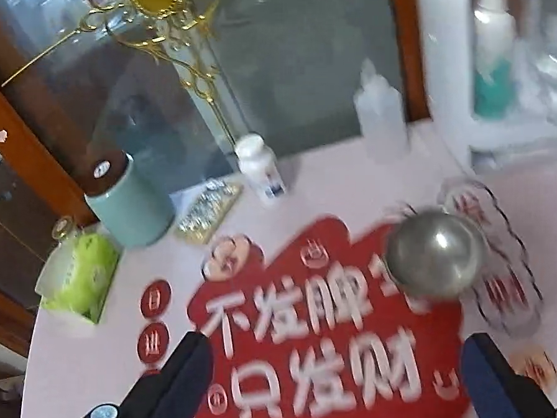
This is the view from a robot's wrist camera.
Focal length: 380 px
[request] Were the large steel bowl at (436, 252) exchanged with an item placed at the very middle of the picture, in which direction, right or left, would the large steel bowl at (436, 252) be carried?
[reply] left
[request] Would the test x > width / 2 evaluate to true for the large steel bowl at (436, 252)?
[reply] yes
